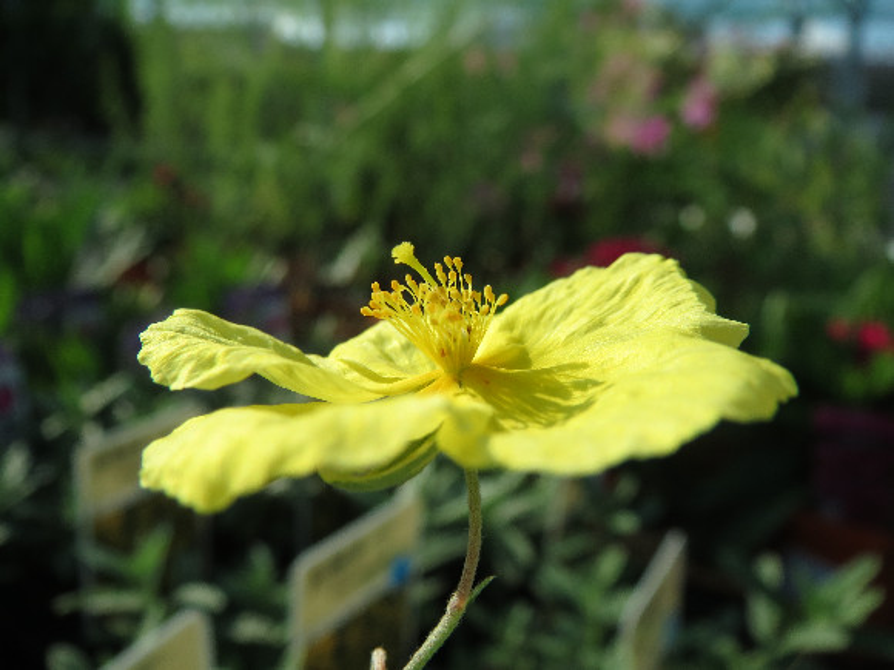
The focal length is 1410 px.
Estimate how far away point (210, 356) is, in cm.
6.6
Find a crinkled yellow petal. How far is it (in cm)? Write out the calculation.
Location: (651, 407)
Opposite edges: (494, 459), (777, 367)
Size in pixels = √((777 - 494)² + (459 - 367)²) = 298 px
Physical size ≈ 1.3 cm
Distance = focal length · physical size / size in pixels = 1410 · 1.3 / 298 = 6.2 cm
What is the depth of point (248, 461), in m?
0.059
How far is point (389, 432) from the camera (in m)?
0.059
